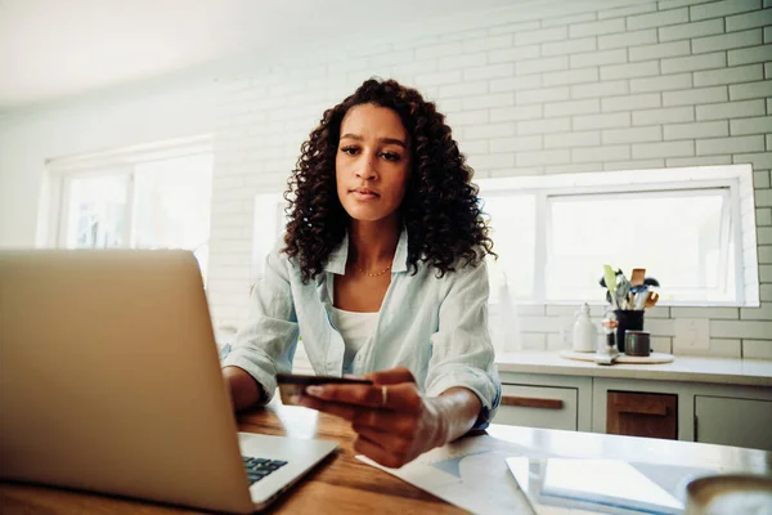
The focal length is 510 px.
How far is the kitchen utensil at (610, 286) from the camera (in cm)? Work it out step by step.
Edge pixels: (605, 264), (616, 308)
True size ~ 20.2 cm
Size in pixels = sqrt((616 - 605)**2 + (308 - 264)**2) = 45 px
Depth = focal length * true size / size in pixels = 510 * 20.2 / 45 = 228.9 cm
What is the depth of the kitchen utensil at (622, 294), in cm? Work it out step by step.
Edge pixels: (623, 274), (619, 309)
True size ~ 15.2 cm
Size in pixels = sqrt((623 - 619)**2 + (309 - 274)**2) = 35 px
Depth = focal length * true size / size in pixels = 510 * 15.2 / 35 = 221.5 cm
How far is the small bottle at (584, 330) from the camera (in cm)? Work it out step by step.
Edge pixels: (584, 303), (584, 352)
True size ~ 21.8 cm
Size in pixels = 352 - 303 = 49 px
Depth = focal length * true size / size in pixels = 510 * 21.8 / 49 = 226.9 cm
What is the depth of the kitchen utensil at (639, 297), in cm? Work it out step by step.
Edge pixels: (640, 285), (640, 309)
True size ~ 10.4 cm
Size in pixels = 309 - 285 = 24 px
Depth = focal length * true size / size in pixels = 510 * 10.4 / 24 = 221.0 cm
